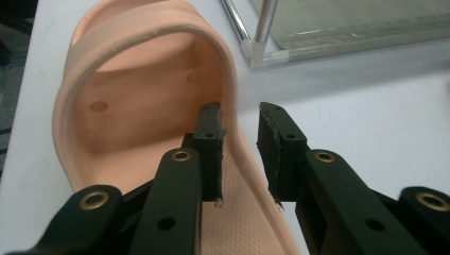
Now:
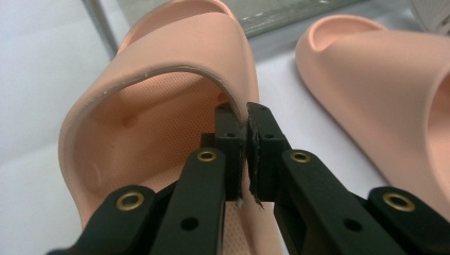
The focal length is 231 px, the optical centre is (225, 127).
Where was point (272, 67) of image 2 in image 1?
[425, 86]
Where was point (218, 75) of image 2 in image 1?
moved
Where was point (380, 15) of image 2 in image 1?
out of view
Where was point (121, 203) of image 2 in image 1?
on the gripper
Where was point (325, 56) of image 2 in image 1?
out of view
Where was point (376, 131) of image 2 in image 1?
out of view
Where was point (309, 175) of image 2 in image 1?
on the gripper
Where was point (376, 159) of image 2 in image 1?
out of view
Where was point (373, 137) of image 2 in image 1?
out of view
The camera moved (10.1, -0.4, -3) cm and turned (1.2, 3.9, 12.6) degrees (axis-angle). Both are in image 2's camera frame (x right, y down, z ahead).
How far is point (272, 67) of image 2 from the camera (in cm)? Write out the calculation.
Same point in image 1: (425, 86)
Lens distortion: small
Corrected for the turn = (425, 86) rotated by (-1.2, -3.9, -12.6) degrees = (386, 54)
Shift in x = 386 - 272 = 114 px
Pixels from centre = 386 - 225 = 161 px
Depth = (focal length * move right - pixels from centre * move ahead) / shift = (231 * 10.1 - 161 * (-3)) / 114 = (2333.1 - (-483)) / 114 = 2816.1 / 114 = 24.7 cm
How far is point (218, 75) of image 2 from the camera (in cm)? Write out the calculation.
Same point in image 1: it moved, so can't triangulate
Depth by eye ≈ 9.5 cm
